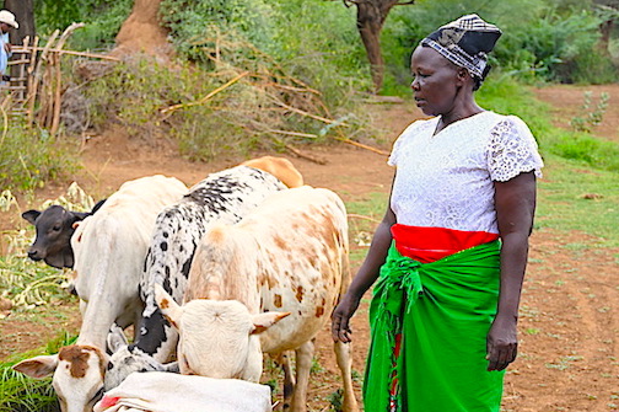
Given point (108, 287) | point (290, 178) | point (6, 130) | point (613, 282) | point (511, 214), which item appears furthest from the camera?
point (6, 130)

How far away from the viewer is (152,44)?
1701 cm

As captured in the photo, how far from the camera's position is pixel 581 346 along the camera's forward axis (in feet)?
23.7

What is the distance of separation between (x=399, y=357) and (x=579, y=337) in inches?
158

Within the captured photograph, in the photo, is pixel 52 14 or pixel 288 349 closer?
pixel 288 349

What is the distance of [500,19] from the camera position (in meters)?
28.6

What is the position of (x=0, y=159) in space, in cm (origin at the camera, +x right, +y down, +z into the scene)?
(-339, -52, 1130)

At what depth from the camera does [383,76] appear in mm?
23616

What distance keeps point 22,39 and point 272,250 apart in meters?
17.0

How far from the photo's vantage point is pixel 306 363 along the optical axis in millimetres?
5510

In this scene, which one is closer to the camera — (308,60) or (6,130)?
(6,130)

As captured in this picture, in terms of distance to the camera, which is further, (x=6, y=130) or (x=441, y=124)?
(x=6, y=130)

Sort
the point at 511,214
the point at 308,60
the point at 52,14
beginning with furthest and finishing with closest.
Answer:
the point at 52,14 > the point at 308,60 > the point at 511,214

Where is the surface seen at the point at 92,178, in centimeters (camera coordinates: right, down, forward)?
(-266, -33, 1277)

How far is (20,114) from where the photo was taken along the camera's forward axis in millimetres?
12231

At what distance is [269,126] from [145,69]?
6.89 feet

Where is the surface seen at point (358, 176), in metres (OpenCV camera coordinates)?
(0.67, -0.41, 15.06)

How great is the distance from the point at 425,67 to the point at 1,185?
8605 millimetres

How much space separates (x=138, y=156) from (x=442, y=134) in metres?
11.6

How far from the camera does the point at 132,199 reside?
222 inches

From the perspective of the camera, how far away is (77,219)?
19.2 feet

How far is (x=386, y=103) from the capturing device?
71.1ft

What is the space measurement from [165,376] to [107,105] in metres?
12.2
